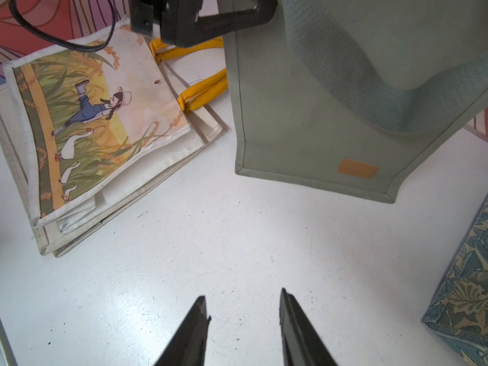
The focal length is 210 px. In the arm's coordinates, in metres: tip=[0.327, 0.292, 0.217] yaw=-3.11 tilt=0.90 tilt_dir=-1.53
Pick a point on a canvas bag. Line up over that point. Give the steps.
Canvas bag: pixel (357, 81)
Spot straight below the gripper: (249, 297)
Gap right in the image ≈ 0.095 m
Gap up in the image ≈ 0.163 m
Image right, in the arm's axes = (cos(yaw), sin(yaw)) = (cos(-3.11), sin(-3.11)) = (-1.000, -0.032)
Image up, in the arm's axes = (-sin(yaw), cos(yaw)) = (0.032, -1.000)
Move = gap right · image right + gap up · image up = 0.095 · (-1.000, -0.032) + 0.163 · (0.032, -1.000) = (-0.090, -0.166) m
Target = tip + move = (0.327, 0.292) + (-0.090, -0.166) = (0.237, 0.126) m
Length of the move = √((-0.090)² + (-0.166)²) = 0.189 m
Lined up before moving (within 0.02 m)? 0.189 ≥ 0.02, so no
